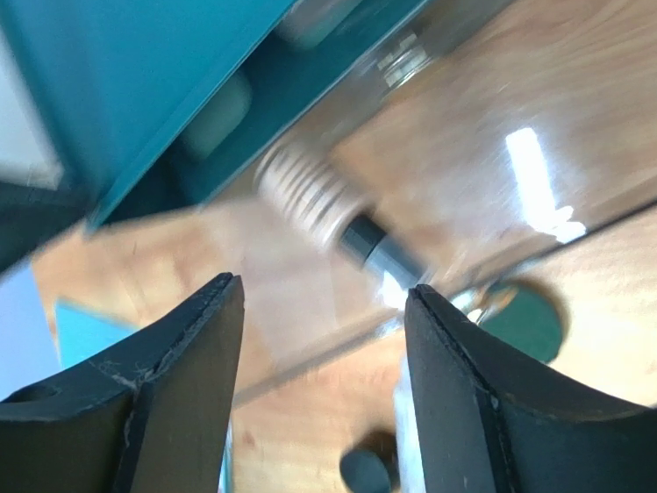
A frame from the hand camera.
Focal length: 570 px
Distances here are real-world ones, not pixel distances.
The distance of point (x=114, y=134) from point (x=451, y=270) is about 21.6 centimetres.
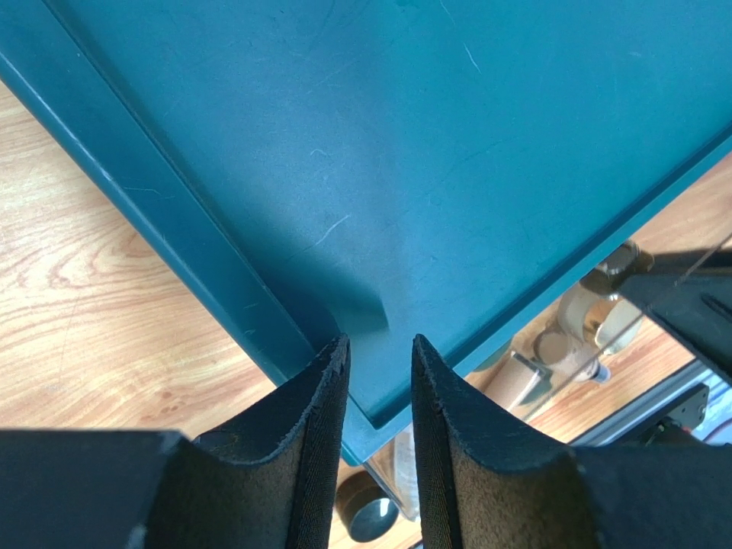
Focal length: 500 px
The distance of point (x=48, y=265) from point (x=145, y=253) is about 4.5 centimetres.
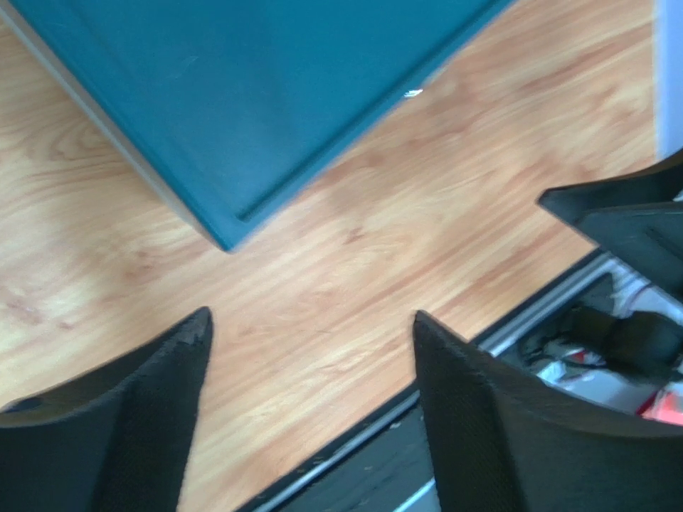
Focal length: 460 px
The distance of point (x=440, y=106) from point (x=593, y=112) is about 25.1 centimetres.
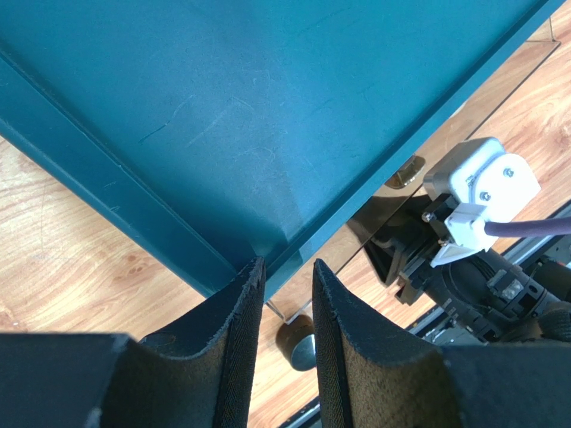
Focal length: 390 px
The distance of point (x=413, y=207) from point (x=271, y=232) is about 18.6 centimetres.
